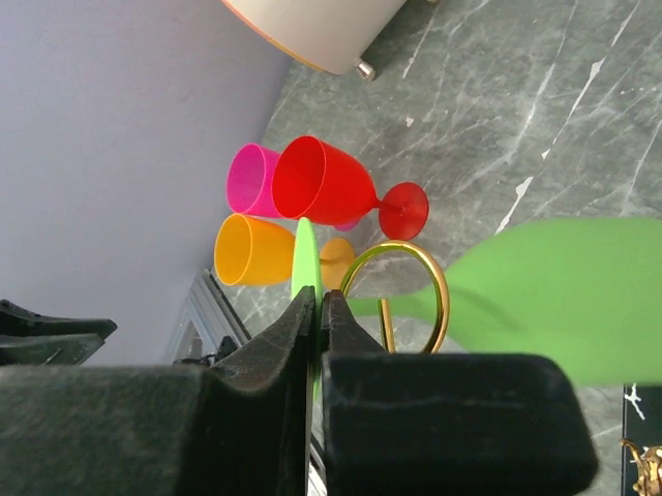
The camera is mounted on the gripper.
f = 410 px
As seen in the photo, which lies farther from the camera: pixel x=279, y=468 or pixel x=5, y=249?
Pixel x=5, y=249
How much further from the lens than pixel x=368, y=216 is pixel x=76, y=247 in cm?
16.8 centimeters
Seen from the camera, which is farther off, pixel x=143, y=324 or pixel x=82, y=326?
Pixel x=143, y=324
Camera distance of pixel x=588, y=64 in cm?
36.9 centimeters
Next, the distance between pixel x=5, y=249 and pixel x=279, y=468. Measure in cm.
79.0 centimeters
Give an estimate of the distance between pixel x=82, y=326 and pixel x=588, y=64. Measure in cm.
55.1 centimeters
